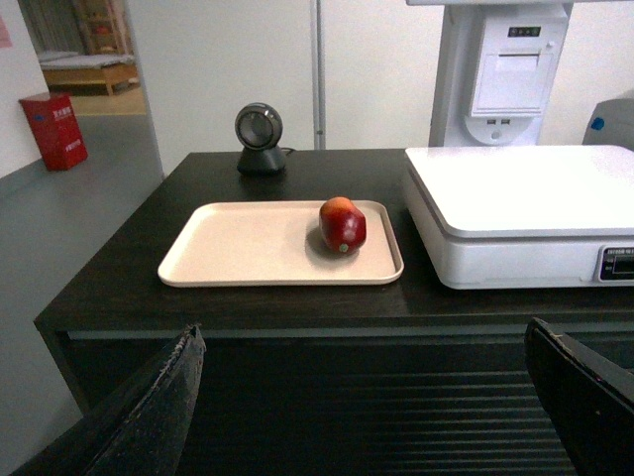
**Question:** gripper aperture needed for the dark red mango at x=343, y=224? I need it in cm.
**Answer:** 6.1

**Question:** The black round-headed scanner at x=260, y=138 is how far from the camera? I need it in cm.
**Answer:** 77.0

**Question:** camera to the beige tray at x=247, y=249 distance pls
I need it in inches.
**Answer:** 21.5

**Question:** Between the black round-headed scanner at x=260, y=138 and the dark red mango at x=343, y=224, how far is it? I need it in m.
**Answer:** 0.360

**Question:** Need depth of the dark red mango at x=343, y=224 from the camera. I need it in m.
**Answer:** 0.499

